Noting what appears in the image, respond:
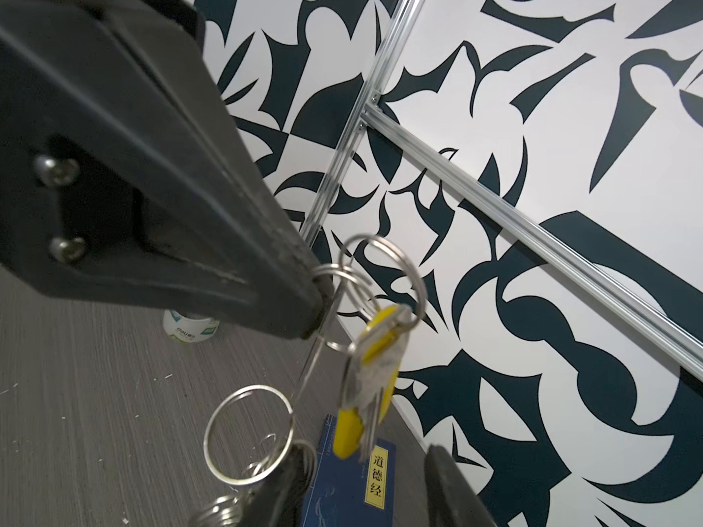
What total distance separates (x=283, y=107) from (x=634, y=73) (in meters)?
0.579

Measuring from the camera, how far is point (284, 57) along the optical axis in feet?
2.067

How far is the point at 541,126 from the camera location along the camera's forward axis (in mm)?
506

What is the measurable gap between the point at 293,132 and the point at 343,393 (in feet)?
2.379

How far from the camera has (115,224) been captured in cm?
9.2

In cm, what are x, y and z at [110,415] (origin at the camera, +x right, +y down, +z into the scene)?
(-30.5, 18.1, 43.0)

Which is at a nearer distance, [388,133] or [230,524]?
[230,524]

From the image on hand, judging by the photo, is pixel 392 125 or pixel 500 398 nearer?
pixel 500 398

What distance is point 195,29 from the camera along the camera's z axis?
0.119 m

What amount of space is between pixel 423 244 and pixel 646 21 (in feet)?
1.408

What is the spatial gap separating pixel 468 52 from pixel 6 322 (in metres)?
0.813

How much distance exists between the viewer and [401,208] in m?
0.709

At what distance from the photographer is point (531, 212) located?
517 millimetres

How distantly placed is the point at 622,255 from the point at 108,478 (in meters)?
0.686

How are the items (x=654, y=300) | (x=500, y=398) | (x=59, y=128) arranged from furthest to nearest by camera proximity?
(x=500, y=398) > (x=654, y=300) > (x=59, y=128)

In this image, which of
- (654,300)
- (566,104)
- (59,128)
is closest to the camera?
(59,128)

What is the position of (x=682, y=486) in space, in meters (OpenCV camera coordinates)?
(0.413, 0.260, 0.382)

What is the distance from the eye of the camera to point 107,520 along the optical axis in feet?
1.152

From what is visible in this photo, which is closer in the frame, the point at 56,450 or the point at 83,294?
the point at 83,294

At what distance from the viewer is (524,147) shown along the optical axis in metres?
0.524

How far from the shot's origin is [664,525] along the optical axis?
1.288 ft

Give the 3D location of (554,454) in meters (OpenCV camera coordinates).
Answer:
(0.315, 0.277, 0.485)

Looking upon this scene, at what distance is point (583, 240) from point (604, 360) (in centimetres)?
16.2
